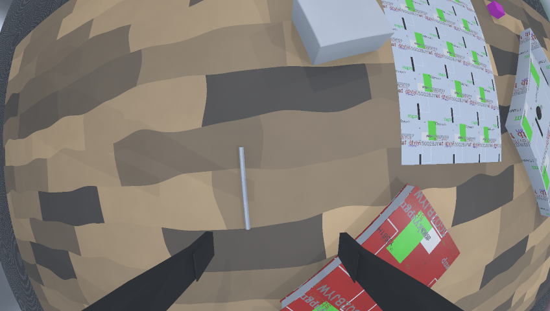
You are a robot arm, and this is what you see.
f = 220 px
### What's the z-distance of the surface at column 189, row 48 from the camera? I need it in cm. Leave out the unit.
21.3

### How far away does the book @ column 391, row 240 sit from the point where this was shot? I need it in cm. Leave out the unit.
19.4

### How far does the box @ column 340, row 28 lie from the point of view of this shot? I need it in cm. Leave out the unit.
16.8

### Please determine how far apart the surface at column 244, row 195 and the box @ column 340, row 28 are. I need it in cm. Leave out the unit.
18.0

